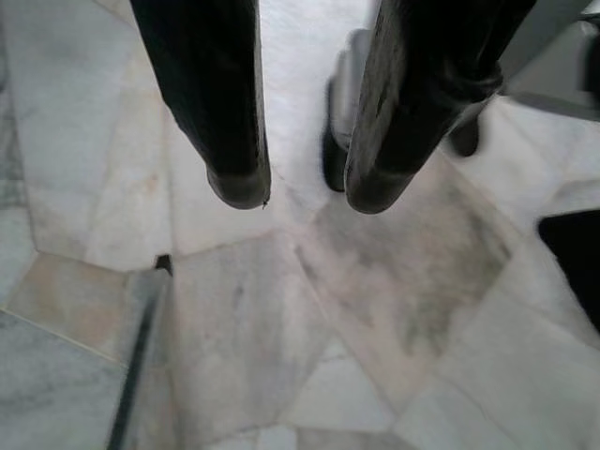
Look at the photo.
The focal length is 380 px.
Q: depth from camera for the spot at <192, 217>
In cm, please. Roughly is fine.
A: 64
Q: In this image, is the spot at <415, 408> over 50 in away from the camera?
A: No.
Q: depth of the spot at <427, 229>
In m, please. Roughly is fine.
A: 0.65
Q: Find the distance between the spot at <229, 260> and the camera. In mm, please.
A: 634
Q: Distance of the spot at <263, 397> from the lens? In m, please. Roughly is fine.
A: 0.62
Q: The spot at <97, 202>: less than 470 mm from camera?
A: No.
